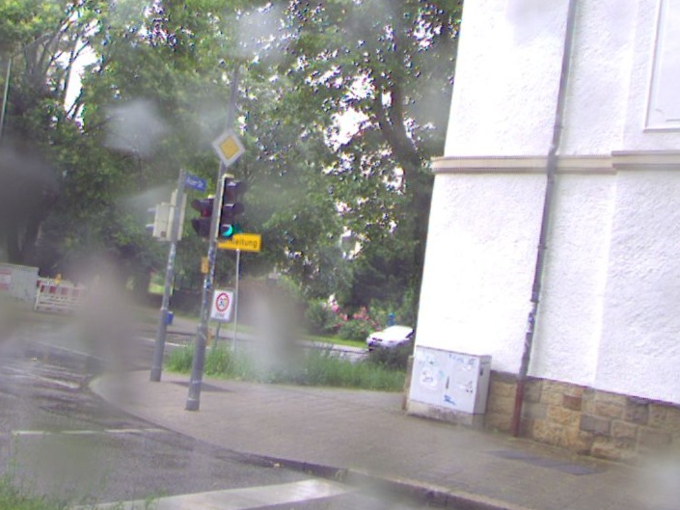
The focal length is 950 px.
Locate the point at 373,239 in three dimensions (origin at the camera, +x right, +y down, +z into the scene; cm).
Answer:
(79, -38, 2522)

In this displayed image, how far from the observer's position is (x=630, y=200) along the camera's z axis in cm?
1310

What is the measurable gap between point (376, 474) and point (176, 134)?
2790 centimetres

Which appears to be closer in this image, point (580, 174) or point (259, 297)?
point (580, 174)

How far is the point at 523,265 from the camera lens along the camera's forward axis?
1427cm

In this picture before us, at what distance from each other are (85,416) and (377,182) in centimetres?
1233

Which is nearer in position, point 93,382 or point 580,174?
point 580,174

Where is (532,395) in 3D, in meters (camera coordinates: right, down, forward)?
(2.65, 1.91, 13.83)

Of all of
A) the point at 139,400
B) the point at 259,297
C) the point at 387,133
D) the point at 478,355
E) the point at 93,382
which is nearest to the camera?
the point at 139,400

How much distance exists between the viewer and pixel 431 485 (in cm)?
939

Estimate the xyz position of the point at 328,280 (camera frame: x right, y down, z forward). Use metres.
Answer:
(-0.92, 1.60, 63.98)

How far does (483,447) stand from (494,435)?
135cm

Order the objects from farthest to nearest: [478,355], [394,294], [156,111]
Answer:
1. [394,294]
2. [156,111]
3. [478,355]

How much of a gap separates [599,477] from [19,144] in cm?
2720

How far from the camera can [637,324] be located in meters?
12.9

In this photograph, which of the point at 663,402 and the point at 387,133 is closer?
the point at 663,402

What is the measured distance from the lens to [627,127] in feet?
43.6

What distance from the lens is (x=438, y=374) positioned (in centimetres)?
1442

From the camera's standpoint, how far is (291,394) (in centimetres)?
1599

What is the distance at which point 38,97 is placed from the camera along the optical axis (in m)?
36.6

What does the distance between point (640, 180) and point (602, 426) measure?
122 inches

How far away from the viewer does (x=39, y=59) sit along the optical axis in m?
46.9

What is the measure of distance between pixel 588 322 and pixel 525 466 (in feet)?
9.52
